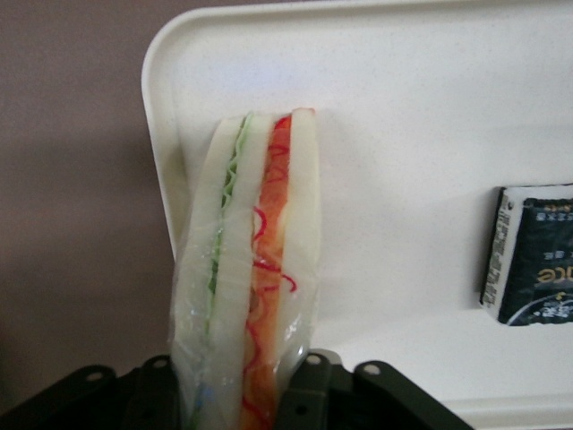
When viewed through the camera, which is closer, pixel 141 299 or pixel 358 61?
pixel 358 61

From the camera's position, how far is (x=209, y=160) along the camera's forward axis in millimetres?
147

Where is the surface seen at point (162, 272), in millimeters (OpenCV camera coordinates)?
(-76, 32, 208)

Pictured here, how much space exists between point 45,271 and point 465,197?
0.819 feet

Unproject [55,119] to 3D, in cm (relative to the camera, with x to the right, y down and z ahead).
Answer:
(-11.9, -5.1, 17.6)

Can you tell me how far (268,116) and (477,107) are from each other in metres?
0.107

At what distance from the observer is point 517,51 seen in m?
0.167

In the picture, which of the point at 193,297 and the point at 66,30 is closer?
the point at 193,297

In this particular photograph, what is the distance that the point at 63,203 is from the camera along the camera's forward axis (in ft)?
0.629

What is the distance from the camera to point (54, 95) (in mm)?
172

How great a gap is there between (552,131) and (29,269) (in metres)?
0.305

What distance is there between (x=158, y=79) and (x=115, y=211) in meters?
0.077

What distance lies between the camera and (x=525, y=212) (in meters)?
0.176

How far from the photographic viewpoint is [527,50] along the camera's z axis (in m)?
0.167

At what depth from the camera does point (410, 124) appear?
0.179 metres

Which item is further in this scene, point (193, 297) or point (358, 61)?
point (358, 61)

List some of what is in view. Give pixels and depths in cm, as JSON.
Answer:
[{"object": "sandwich", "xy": [255, 269], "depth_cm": 11.5}, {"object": "small dark packet", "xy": [533, 255], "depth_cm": 17.9}]

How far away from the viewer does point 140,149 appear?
7.16 inches
